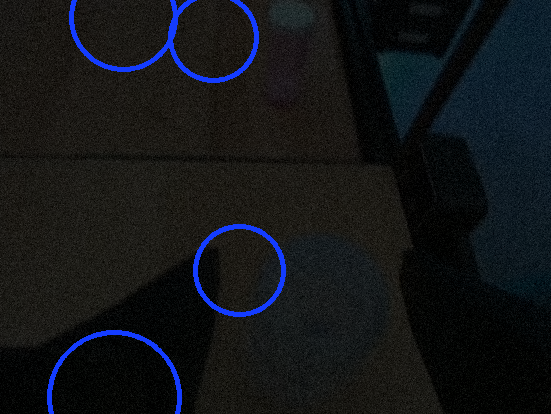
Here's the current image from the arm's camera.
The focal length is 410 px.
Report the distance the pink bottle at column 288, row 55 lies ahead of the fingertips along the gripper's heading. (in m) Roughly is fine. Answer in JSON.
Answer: {"estimate_m": 0.17}
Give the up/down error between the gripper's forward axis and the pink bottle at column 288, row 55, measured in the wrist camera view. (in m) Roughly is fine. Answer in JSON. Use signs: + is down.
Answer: {"down_m": -0.05}
